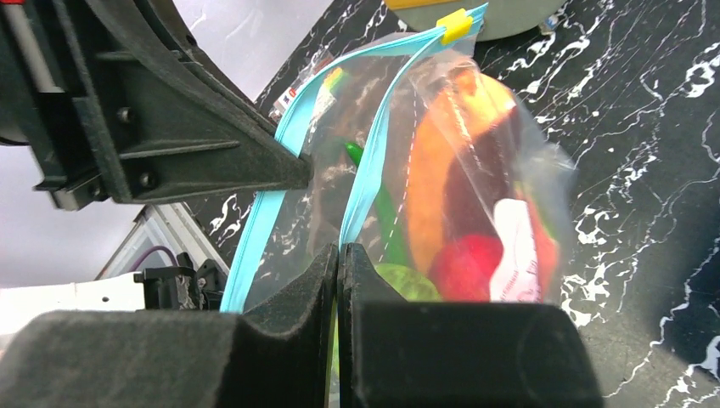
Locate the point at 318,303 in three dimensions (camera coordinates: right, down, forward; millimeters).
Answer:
(-10, 23, 88)

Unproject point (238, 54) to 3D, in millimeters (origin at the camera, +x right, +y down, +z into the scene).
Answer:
(-220, -275, 658)

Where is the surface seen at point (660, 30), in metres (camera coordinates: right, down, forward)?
(0.344, -0.203, 0.417)

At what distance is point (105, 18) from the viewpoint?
0.130 metres

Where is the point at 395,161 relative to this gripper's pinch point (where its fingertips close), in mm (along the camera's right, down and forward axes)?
(25, -39, 27)

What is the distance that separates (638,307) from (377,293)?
370 mm

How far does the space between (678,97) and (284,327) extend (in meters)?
0.496

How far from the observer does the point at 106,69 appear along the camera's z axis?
14.2 centimetres

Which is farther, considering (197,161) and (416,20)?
(416,20)

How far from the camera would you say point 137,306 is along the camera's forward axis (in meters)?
0.405

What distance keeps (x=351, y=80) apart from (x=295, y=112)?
0.096ft

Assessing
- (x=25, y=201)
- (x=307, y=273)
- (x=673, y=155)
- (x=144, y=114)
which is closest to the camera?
(x=307, y=273)

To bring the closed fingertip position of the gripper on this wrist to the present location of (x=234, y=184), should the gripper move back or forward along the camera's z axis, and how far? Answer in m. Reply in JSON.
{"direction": "forward", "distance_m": 0.024}

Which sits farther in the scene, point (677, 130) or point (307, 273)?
point (677, 130)

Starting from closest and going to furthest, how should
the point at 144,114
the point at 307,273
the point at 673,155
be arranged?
the point at 307,273 → the point at 144,114 → the point at 673,155

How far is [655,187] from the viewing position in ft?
1.209

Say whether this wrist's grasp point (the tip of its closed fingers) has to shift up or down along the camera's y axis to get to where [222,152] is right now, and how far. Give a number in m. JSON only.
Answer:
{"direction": "up", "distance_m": 0.042}

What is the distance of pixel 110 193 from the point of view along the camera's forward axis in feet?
0.527

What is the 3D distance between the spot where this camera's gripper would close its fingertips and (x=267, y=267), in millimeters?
49

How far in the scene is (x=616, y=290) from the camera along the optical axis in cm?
35.5

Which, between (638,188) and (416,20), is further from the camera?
(416,20)

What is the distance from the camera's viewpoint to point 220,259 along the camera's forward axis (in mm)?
595

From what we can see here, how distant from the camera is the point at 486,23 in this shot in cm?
45.6

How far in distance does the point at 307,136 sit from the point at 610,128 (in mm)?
386

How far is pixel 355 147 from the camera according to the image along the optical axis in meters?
0.170

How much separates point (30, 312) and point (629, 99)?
66.4cm

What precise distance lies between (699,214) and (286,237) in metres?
0.396
